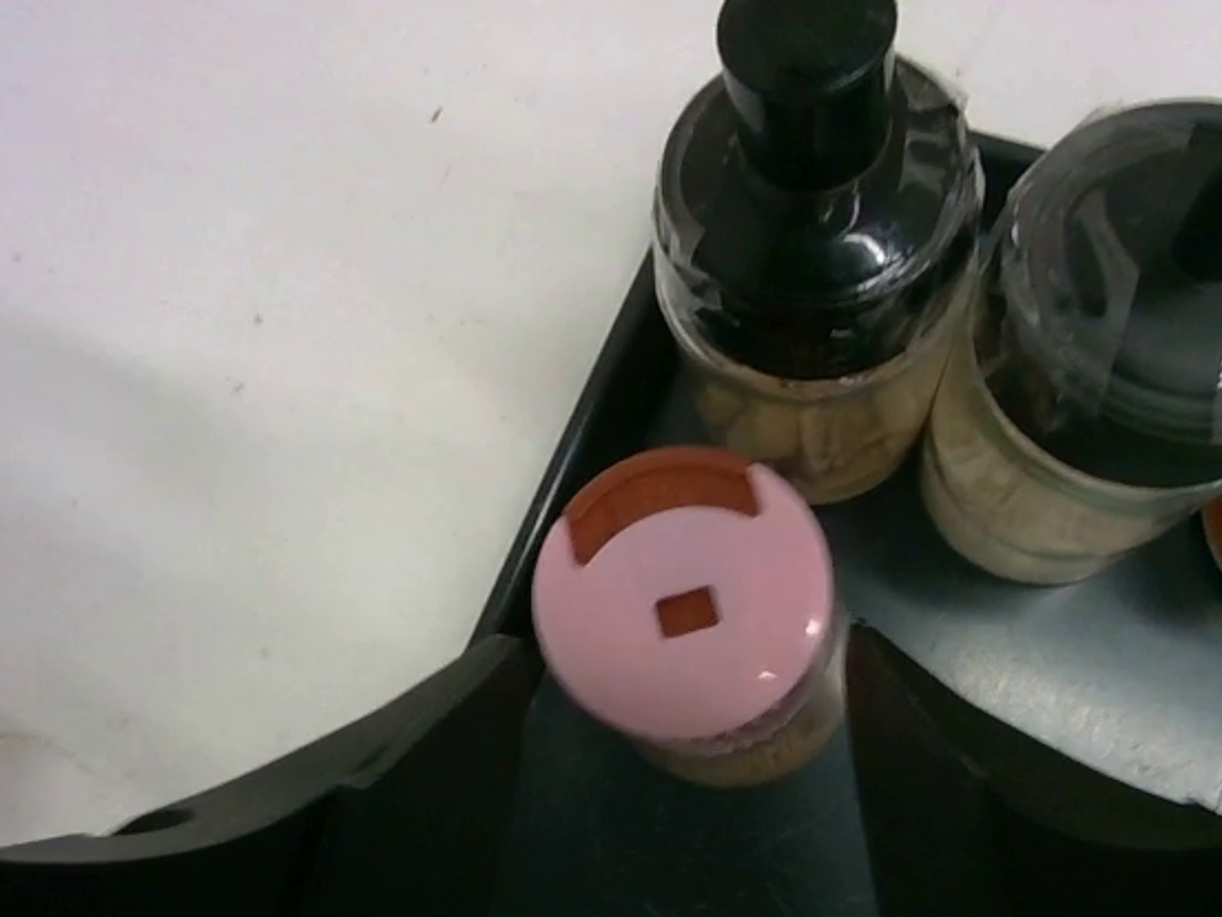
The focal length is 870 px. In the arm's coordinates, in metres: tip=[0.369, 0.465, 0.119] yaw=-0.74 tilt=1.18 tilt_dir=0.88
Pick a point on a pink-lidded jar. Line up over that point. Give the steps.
Pink-lidded jar: at (691, 625)
Going straight down, the gripper lands at: (683, 652)
Offset right in the picture ≈ 0.004 m
Offset up in the picture ≈ 0.001 m
Picture right, in the arm's axes = (cos(yaw), sin(yaw)) = (cos(-0.74), sin(-0.74)) = (0.738, -0.674)
Picture up, in the arm's axes = (-sin(yaw), cos(yaw)) = (0.674, 0.738)
Move = offset right · picture right + offset up · picture up = 0.004 · (0.738, -0.674) + 0.001 · (0.674, 0.738) = (0.004, -0.002) m
Target = tip + move = (0.369, 0.465) + (0.004, -0.002) = (0.373, 0.463) m
Distance to move = √(0.004² + (-0.002)²) = 0.004 m
Lined up already (within 0.02 m)? 0.004 < 0.02, so yes
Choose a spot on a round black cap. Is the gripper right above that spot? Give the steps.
Round black cap: at (809, 65)
Going straight down, the gripper lands at: (683, 652)
Offset right in the picture ≈ 0.026 m
Offset up in the picture ≈ 0.070 m
Picture right, in the arm's axes = (cos(yaw), sin(yaw)) = (cos(-0.74), sin(-0.74)) = (0.738, -0.674)
Picture up, in the arm's axes = (-sin(yaw), cos(yaw)) = (0.674, 0.738)
Move = offset right · picture right + offset up · picture up = 0.026 · (0.738, -0.674) + 0.070 · (0.674, 0.738) = (0.066, 0.034) m
Target = tip + move = (0.369, 0.465) + (0.066, 0.034) = (0.435, 0.499) m
Distance to move = √(0.066² + 0.034²) = 0.074 m
Lined up (within 0.02 m)? 0.074 ≥ 0.02, so no
